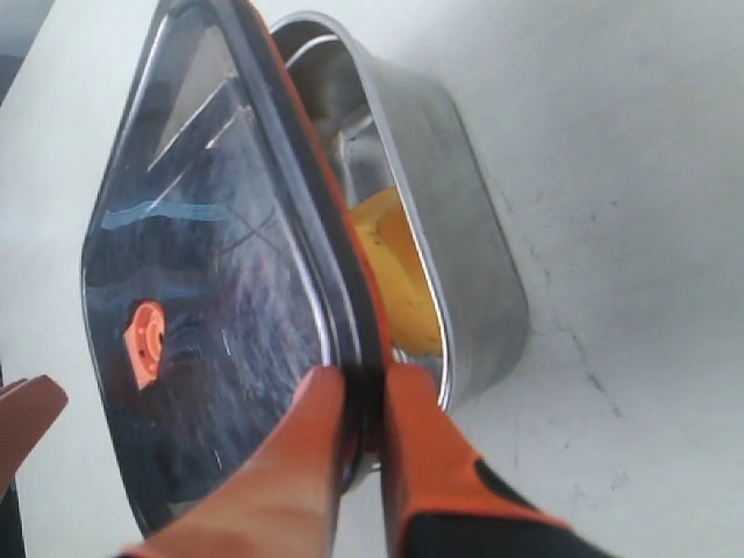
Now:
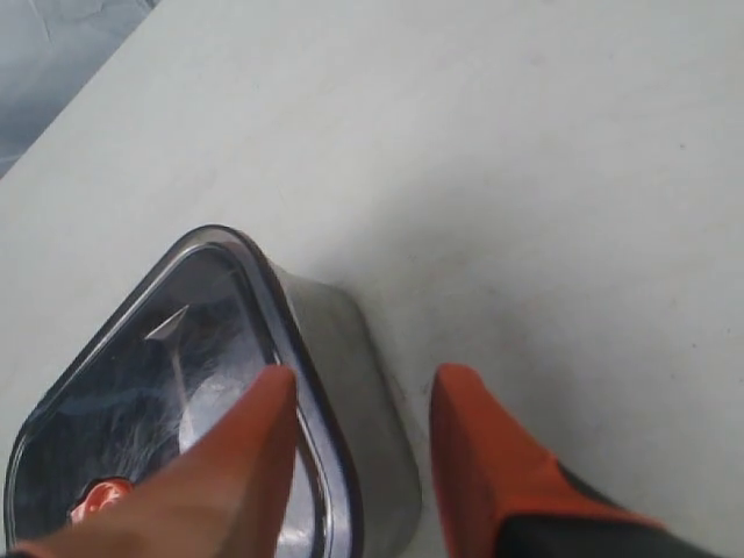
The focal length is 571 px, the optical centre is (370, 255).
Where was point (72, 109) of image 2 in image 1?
out of view
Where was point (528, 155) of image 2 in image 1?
out of view
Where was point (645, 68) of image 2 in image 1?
out of view
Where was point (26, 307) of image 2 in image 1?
[97, 137]
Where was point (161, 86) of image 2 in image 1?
out of view
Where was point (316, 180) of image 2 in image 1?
out of view
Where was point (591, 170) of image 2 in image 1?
out of view
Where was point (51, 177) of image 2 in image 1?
out of view
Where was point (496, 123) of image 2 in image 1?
out of view
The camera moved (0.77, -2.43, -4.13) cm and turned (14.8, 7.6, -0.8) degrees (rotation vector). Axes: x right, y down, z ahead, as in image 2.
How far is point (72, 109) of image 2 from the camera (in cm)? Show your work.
Match in image 1: out of view, so can't triangulate
Depth ≈ 50.6 cm
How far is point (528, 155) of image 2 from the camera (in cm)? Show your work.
Match in image 1: out of view, so can't triangulate
Depth ≈ 23.5 cm
